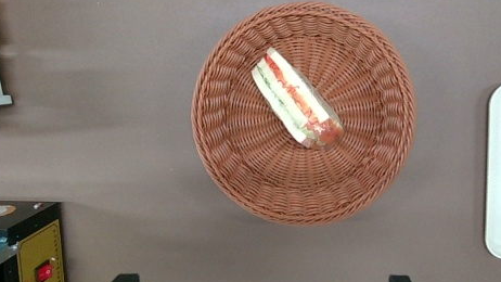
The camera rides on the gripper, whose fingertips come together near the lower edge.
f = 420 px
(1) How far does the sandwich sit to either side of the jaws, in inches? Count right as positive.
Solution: 0.4
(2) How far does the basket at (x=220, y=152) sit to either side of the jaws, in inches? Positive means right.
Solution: -3.7
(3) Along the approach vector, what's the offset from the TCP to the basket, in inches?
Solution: 16.6
